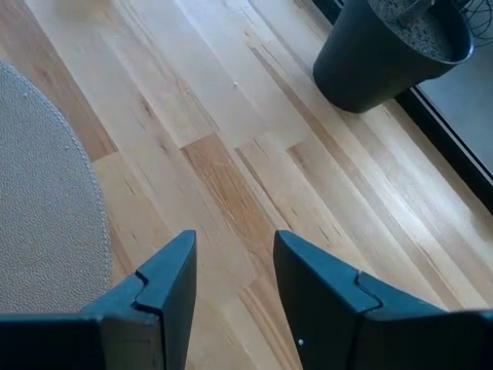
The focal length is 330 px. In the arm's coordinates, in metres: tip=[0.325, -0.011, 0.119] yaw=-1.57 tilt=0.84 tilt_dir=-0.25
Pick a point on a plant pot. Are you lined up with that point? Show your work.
Plant pot: at (389, 51)
Where the gripper would land if it went straight down: (170, 296)
Offset right in the image ≈ 0.159 m
Offset up in the image ≈ 0.188 m
Image right, in the arm's axes = (cos(yaw), sin(yaw)) = (cos(-1.57), sin(-1.57)) = (0.001, -1.000)
Image up, in the arm's axes = (-sin(yaw), cos(yaw)) = (1.000, 0.001)
Move = offset right · image right + offset up · image up = 0.159 · (0.001, -1.000) + 0.188 · (1.000, 0.001) = (0.188, -0.159) m
Goal = tip + move = (0.325, -0.011) + (0.188, -0.159) = (0.513, -0.170) m
Distance to move = √(0.188² + (-0.159)²) = 0.246 m
Lined up (within 0.02 m)? 0.246 ≥ 0.02, so no
